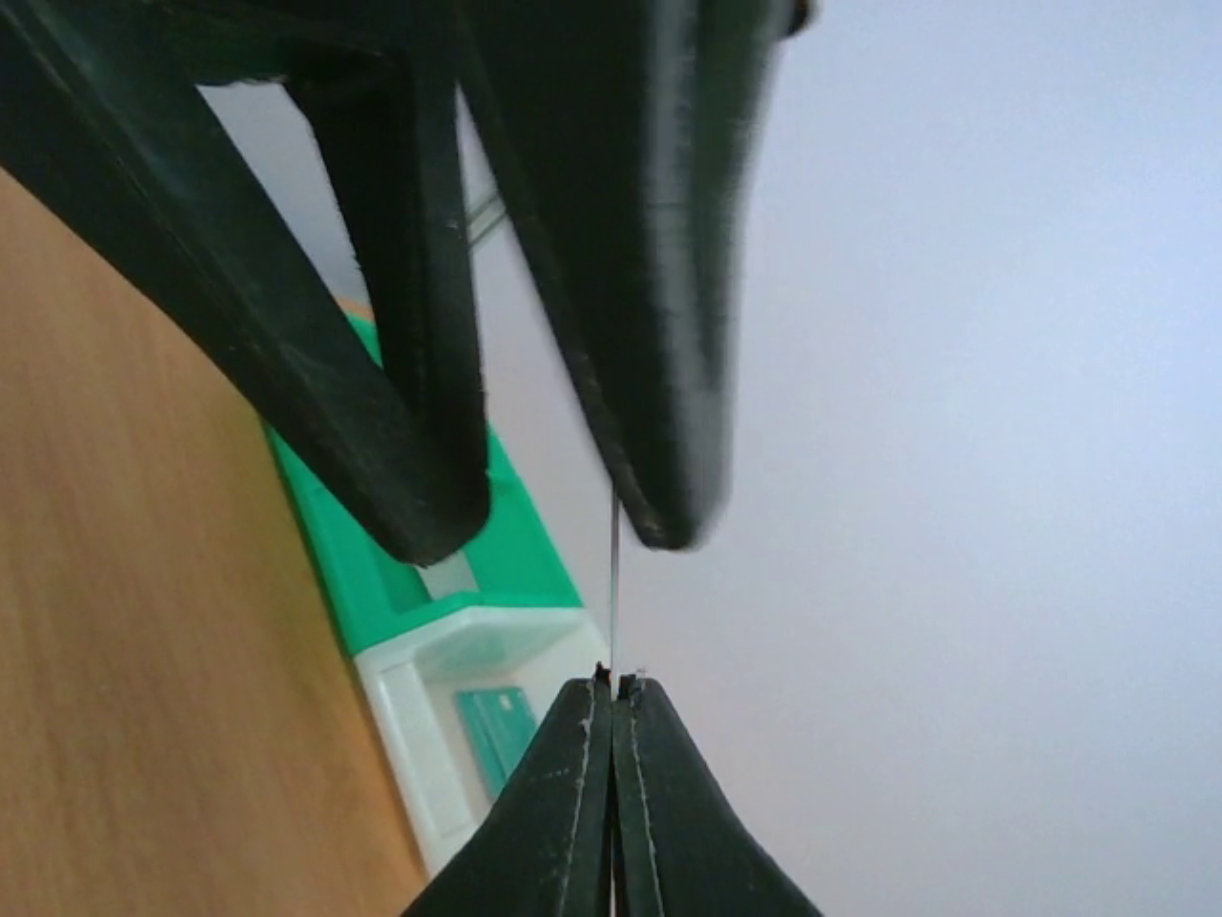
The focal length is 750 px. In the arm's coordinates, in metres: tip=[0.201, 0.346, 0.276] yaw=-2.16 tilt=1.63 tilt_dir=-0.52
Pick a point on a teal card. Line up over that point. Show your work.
Teal card: at (501, 726)
Going straight down, the gripper lands: below the image
Offset right in the image ≈ 0.164 m
Offset up in the image ≈ 0.330 m
Image right, in the arm's axes = (cos(yaw), sin(yaw)) = (cos(-2.16), sin(-2.16)) = (-0.556, -0.831)
Image up, in the arm's axes = (-sin(yaw), cos(yaw)) = (0.831, -0.556)
Move = offset right × image right + offset up × image up = 0.164 × (-0.556, -0.831) + 0.330 × (0.831, -0.556) = (0.183, -0.320) m
Goal = tip + move = (0.201, 0.346) + (0.183, -0.320) = (0.384, 0.026) m
Distance to move = √(0.183² + (-0.320)²) = 0.369 m
Already lined up (within 0.02 m)? 0.369 ≥ 0.02, so no
